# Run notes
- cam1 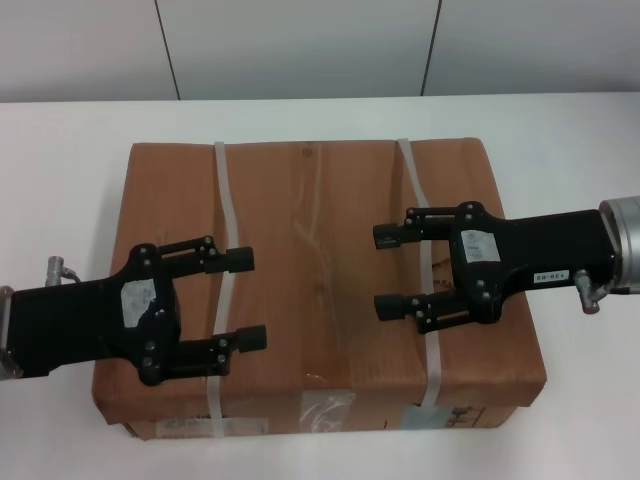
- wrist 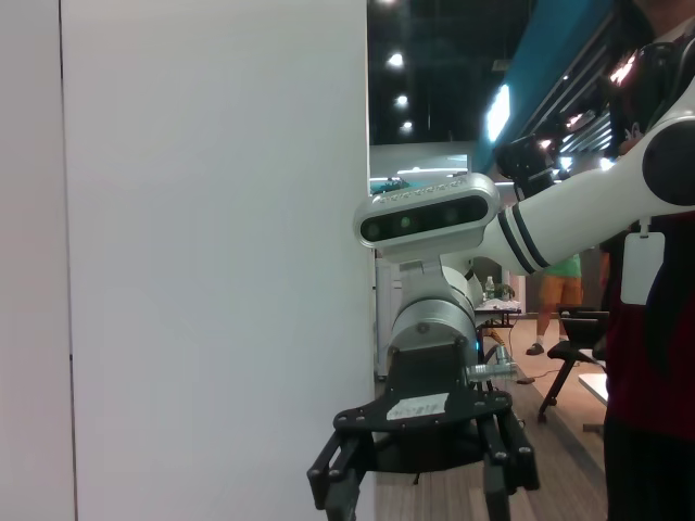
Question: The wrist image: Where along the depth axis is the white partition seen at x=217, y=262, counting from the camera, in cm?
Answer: 81.1 centimetres

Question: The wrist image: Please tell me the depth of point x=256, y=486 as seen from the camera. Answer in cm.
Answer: 82.5 centimetres

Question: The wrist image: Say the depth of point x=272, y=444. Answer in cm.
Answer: 81.6 centimetres

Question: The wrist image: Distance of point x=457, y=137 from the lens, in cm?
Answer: 667.8 centimetres

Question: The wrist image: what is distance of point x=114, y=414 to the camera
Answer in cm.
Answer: 85.5 centimetres

